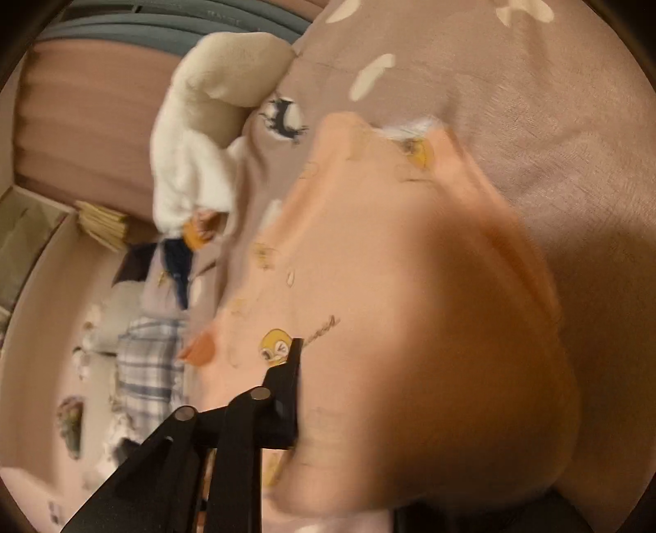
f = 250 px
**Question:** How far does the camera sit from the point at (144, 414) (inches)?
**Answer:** about 21.1 inches

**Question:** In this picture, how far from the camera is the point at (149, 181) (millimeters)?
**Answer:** about 1057 millimeters

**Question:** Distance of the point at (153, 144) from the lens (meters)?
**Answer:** about 0.374 meters

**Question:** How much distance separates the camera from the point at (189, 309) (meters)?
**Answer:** about 0.451 meters

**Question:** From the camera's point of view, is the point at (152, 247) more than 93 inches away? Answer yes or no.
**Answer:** no

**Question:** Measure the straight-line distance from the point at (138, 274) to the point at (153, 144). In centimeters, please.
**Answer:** about 90.2 centimeters

